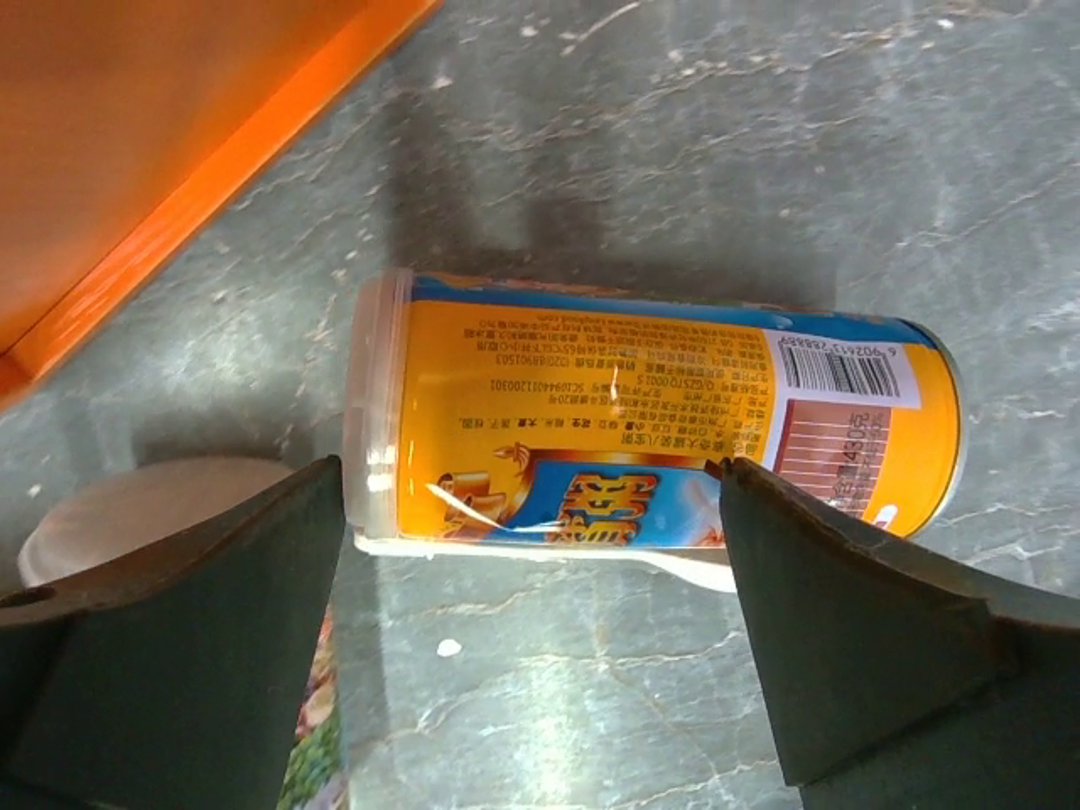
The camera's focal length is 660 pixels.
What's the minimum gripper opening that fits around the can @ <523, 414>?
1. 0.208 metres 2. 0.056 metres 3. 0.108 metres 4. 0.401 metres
2. 0.056 metres
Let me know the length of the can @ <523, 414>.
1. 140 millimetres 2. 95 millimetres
1. 140 millimetres
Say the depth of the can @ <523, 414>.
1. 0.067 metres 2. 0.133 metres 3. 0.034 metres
2. 0.133 metres
